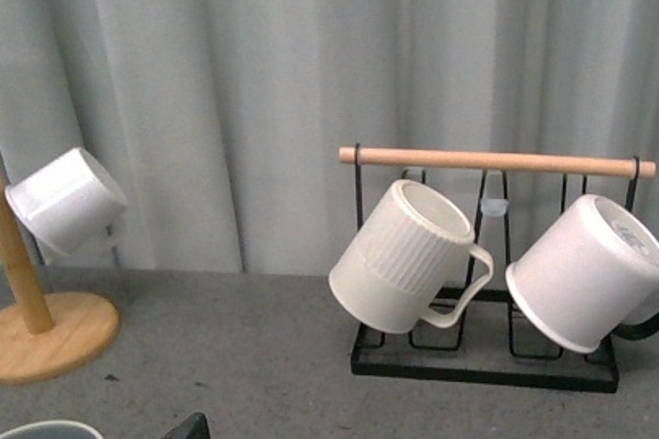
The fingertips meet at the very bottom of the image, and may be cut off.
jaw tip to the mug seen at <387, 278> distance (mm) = 388
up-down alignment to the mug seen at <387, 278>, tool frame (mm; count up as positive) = -169
